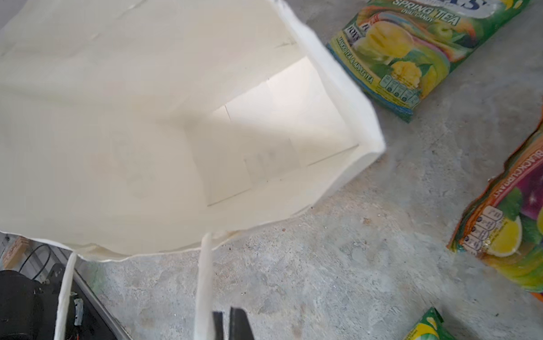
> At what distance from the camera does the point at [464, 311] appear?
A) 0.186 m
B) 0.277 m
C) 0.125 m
B) 0.277 m
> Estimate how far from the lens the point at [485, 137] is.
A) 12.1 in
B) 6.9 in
A) 12.1 in
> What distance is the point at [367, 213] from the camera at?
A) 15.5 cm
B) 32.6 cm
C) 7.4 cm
B) 32.6 cm
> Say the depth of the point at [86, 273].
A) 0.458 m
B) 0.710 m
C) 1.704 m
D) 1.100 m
A) 0.458 m
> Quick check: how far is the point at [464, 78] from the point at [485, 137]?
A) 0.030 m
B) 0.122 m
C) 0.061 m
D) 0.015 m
C) 0.061 m
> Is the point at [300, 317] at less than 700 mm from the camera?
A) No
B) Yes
B) Yes
